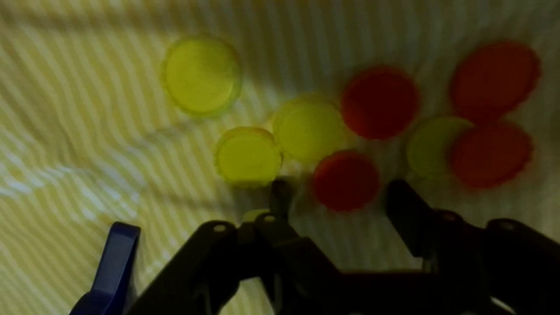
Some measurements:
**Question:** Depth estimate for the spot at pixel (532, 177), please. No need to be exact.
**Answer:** Around 14 centimeters

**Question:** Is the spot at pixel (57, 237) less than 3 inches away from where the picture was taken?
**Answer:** No

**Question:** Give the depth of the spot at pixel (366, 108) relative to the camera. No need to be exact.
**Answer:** Around 13 centimeters

